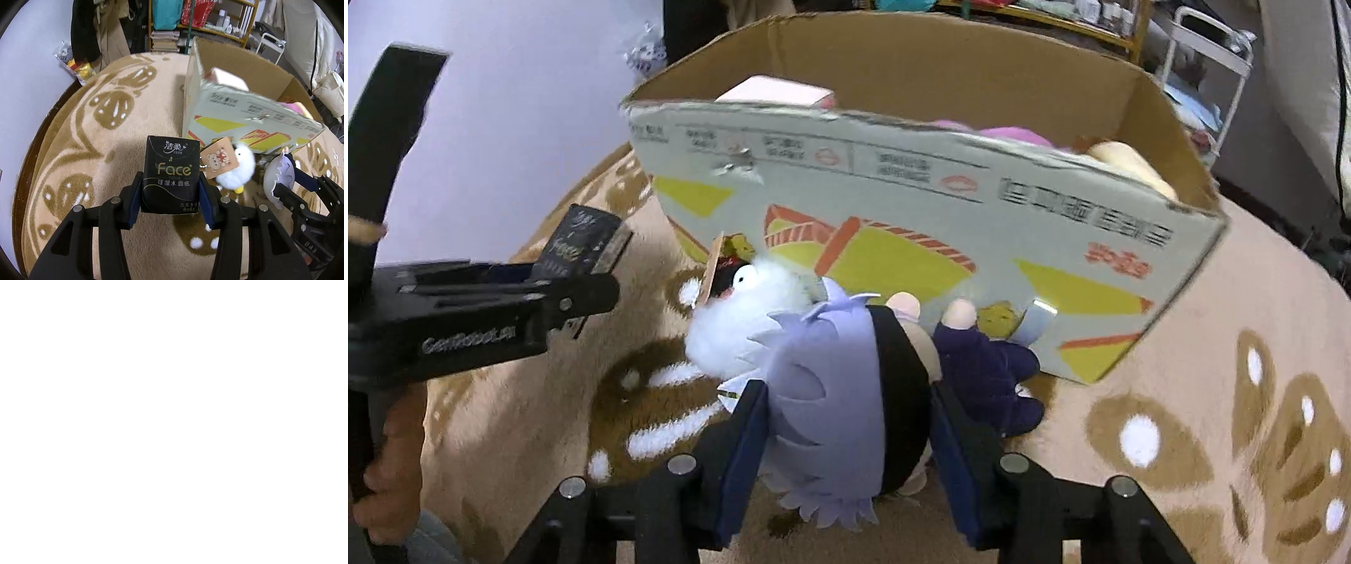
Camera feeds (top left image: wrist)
<question>Q: distance between point 101,134 and the yellow shelf @ 229,35?</question>
<answer>98cm</answer>
<question>How far is the snack bag @ 73,62 away from the cardboard box @ 247,120?</question>
<answer>99cm</answer>
<question>distance point 132,151 and the white fluffy duck toy @ 238,170</question>
<answer>15cm</answer>
<question>How far from the camera would you say the cardboard box @ 247,120 is?</question>
<answer>12cm</answer>
<question>Is the snack bag @ 73,62 less than 30cm from the camera? (yes/no)</question>
<answer>no</answer>
<question>What is the depth value of the yellow shelf @ 229,35?</question>
<answer>63cm</answer>
